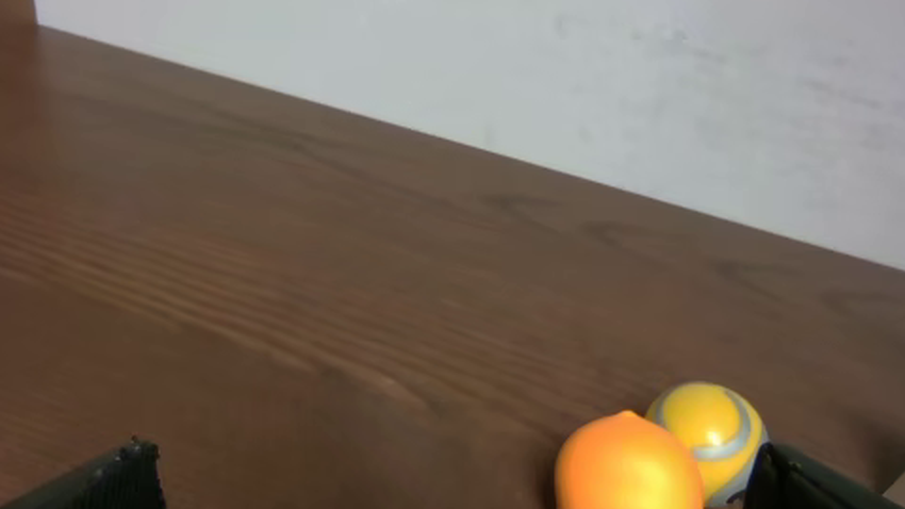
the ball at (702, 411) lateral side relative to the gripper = right
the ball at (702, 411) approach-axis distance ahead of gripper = 15 centimeters
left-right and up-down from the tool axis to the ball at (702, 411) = 12 centimeters right, then 12 centimeters down
